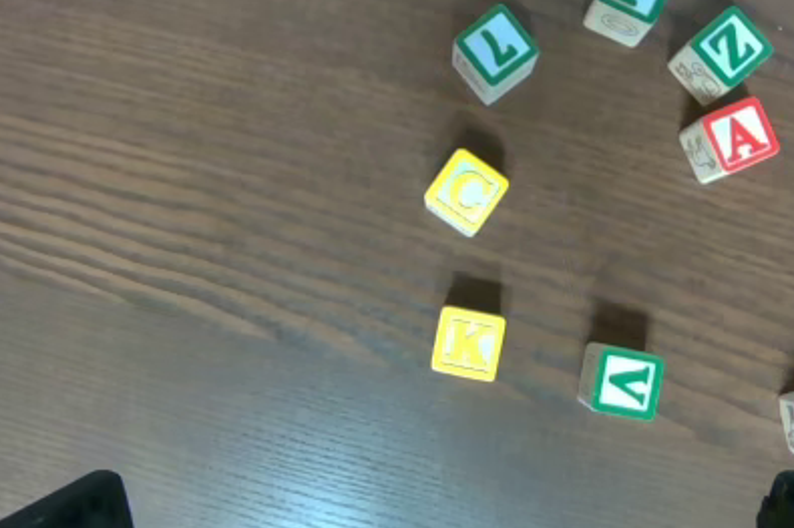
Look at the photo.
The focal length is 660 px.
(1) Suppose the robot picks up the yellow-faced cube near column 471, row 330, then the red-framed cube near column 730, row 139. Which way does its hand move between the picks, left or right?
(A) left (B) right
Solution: (B)
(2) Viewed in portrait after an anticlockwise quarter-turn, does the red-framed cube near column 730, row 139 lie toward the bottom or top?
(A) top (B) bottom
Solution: (A)
